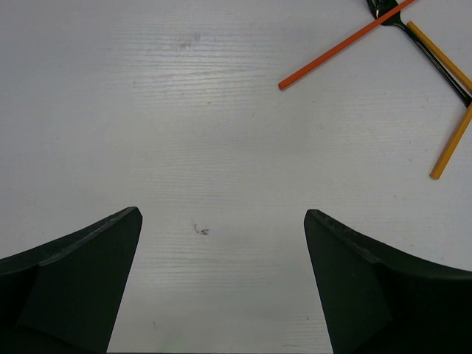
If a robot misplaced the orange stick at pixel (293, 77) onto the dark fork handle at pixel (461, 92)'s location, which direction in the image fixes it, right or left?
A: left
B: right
A
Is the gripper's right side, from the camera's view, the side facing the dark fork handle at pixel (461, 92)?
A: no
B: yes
B
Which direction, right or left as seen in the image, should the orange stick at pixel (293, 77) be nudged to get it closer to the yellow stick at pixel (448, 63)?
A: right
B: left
A
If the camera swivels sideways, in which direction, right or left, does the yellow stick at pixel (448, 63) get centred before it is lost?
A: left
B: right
B
